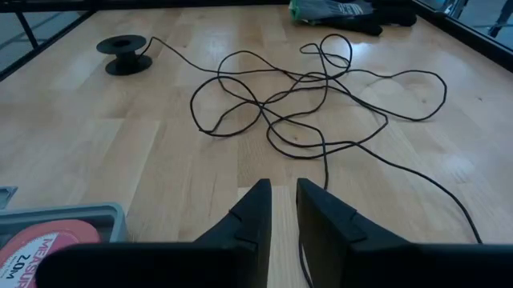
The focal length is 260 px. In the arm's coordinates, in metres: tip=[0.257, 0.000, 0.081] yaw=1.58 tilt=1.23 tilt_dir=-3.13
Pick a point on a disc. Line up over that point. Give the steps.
Disc: pixel (124, 56)
Where the gripper would land: (275, 278)
Error right in the picture ≈ -0.202 m
Error up in the picture ≈ 0.288 m
Picture right, in the arm's axes = (cos(yaw), sin(yaw)) = (cos(1.58), sin(1.58)) = (-0.009, 1.000)
Picture up, in the arm's axes = (-sin(yaw), cos(yaw)) = (-1.000, -0.009)
Move = error right × picture right + error up × picture up = -0.202 × (-0.009, 1.000) + 0.288 × (-1.000, -0.009) = (-0.286, -0.205) m
Goal = tip + move = (0.257, 0.000) + (-0.286, -0.205) = (-0.029, -0.205) m
Length of the move = √((-0.286)² + (-0.205)²) = 0.352 m
Lined up already (within 0.02 m)? 0.352 ≥ 0.02, so no
